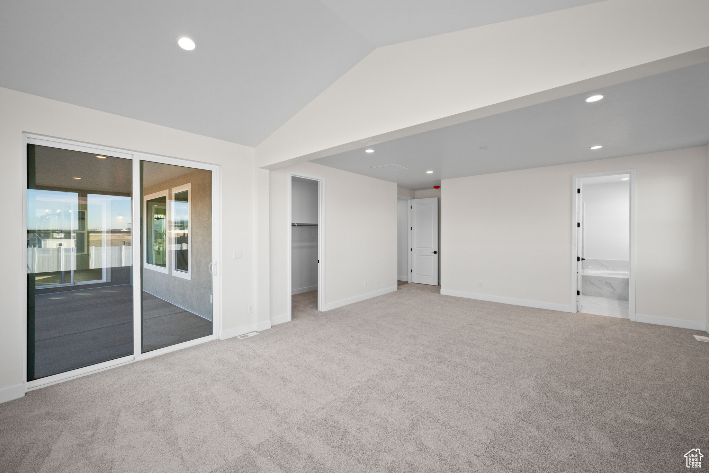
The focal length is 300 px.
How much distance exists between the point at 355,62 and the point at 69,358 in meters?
3.99

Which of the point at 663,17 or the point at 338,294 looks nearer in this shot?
the point at 663,17

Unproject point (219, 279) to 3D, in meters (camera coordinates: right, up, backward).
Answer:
(-1.77, -0.56, -3.91)

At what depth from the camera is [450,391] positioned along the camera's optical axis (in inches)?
103

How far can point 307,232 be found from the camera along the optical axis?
7.29m

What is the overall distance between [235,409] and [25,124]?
301 centimetres

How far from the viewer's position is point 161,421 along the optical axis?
2.23m

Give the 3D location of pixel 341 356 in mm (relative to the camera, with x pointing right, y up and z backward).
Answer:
(-151, -1358, -3365)

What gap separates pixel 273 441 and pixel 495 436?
152 cm

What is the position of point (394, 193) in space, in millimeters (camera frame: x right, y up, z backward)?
(957, 1019, -7125)

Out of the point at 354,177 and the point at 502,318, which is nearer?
the point at 502,318

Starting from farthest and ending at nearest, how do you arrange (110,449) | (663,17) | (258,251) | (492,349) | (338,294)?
1. (338,294)
2. (258,251)
3. (492,349)
4. (110,449)
5. (663,17)

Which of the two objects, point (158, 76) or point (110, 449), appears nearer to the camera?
point (110, 449)

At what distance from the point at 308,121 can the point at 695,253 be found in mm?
5728

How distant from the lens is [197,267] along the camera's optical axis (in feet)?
12.5

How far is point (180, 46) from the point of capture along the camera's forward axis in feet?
7.61

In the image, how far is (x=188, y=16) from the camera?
2.08 m

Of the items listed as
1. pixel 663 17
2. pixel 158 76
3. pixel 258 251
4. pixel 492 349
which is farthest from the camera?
pixel 258 251

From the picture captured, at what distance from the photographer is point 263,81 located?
2869mm

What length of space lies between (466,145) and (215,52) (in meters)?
3.17

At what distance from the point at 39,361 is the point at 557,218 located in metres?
7.24

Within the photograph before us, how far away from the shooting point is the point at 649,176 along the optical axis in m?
4.56

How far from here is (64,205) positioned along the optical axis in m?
2.85
